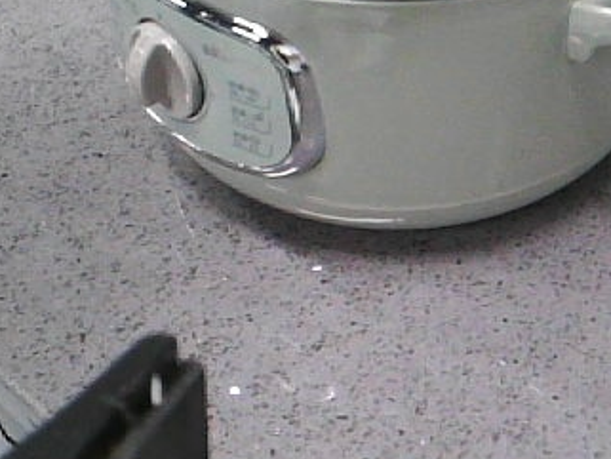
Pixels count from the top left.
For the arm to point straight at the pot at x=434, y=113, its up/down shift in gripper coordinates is 4 cm down.
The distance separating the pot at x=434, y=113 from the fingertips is 22 cm.
